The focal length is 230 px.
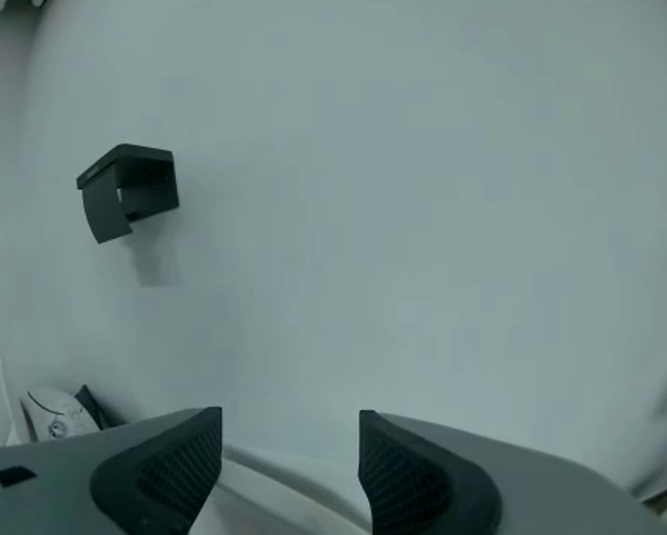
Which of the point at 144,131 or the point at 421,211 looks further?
the point at 144,131

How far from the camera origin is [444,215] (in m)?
0.29

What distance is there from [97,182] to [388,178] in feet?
1.46

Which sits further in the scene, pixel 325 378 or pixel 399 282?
pixel 325 378

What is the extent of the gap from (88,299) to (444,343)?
0.89m

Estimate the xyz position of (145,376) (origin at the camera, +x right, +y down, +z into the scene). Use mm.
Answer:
(-506, 293, 461)

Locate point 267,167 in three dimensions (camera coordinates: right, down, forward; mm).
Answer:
(-89, -145, 314)

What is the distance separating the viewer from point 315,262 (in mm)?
327

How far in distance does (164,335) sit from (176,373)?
104 mm

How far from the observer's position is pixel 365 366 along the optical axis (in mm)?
339

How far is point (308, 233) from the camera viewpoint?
0.32 metres

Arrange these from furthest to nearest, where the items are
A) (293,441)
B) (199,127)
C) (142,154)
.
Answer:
(293,441) → (199,127) → (142,154)

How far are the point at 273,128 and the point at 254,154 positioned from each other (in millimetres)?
45

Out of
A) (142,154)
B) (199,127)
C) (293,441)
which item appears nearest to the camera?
(142,154)

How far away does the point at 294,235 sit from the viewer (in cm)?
32.5

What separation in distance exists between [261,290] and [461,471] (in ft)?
1.12

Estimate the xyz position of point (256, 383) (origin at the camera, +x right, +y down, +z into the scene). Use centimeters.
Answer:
(-14.0, 21.7, 38.7)

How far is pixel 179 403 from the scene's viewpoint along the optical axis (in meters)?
0.45

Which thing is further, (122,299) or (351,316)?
(122,299)

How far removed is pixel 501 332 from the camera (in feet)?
0.96

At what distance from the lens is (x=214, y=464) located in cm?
6.7

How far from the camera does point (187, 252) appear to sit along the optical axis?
365 mm

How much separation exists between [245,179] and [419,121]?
246 mm
